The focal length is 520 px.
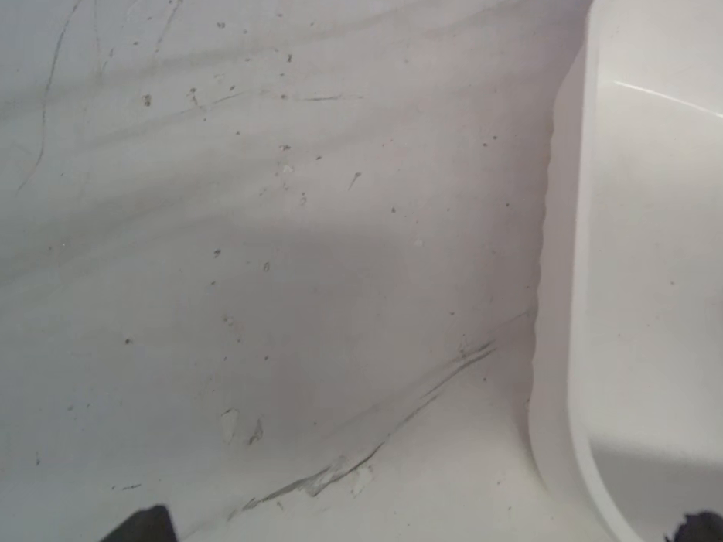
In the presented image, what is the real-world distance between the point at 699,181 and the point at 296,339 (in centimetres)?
22.9

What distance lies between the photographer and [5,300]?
22.2cm

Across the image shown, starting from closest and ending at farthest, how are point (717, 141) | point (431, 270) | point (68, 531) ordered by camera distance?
point (68, 531), point (431, 270), point (717, 141)

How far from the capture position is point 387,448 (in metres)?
0.215

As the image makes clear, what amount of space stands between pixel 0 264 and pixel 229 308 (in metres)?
0.088

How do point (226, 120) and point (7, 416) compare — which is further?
point (226, 120)

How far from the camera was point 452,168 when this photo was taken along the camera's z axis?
256 mm

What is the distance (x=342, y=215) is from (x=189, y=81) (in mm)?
96

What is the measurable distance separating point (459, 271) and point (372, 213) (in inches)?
1.89

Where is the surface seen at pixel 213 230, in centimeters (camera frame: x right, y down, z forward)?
(-6.3, -1.7, 23.7)

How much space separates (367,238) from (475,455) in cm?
10.0

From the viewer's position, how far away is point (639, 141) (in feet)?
0.879

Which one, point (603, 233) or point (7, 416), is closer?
point (7, 416)

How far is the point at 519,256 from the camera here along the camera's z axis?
0.801ft

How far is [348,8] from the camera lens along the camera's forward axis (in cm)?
28.1

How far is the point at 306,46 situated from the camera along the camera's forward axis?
10.66 inches

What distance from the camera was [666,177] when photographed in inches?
10.36

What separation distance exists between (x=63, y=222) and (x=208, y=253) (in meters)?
0.058

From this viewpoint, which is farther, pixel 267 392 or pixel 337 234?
pixel 337 234

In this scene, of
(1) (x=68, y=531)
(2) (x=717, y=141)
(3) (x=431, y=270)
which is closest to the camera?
(1) (x=68, y=531)

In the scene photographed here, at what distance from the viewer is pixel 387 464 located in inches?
8.39

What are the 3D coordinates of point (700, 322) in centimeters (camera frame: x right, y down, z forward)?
(16.8, 2.4, 24.0)

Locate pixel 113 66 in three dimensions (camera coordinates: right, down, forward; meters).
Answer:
(-0.114, -0.090, 0.258)
